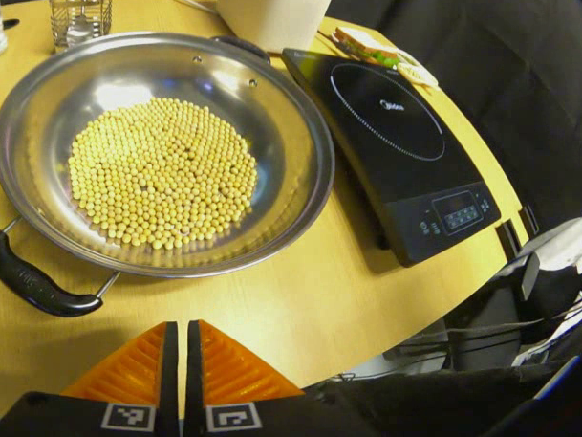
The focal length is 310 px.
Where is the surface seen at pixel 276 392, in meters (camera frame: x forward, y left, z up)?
(0.090, -0.001, -0.066)

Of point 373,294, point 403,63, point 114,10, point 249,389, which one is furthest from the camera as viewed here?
point 403,63

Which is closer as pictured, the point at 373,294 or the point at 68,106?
the point at 68,106

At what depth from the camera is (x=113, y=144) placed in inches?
9.25

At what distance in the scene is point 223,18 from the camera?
0.454m

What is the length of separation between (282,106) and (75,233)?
220 mm

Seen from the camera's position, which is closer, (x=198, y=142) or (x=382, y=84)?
(x=198, y=142)

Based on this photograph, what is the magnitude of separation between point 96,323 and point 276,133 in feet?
0.787

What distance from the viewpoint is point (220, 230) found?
0.245m

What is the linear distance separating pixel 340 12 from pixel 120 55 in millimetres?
967

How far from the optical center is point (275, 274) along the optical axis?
25.3 cm

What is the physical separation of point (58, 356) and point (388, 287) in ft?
0.957

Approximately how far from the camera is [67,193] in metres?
0.197

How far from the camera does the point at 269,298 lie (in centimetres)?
24.1

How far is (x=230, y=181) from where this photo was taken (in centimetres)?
27.0

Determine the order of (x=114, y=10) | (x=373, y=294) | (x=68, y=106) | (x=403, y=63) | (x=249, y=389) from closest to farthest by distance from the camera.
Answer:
(x=249, y=389), (x=68, y=106), (x=373, y=294), (x=114, y=10), (x=403, y=63)

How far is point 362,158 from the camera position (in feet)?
0.974

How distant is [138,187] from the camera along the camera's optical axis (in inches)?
9.05

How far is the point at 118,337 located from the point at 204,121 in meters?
0.238

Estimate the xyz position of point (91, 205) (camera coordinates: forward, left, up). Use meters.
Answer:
(0.204, 0.154, 0.009)

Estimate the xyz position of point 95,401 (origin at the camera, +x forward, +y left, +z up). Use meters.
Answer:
(0.061, 0.049, -0.064)

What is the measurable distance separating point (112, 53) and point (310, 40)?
0.343 m
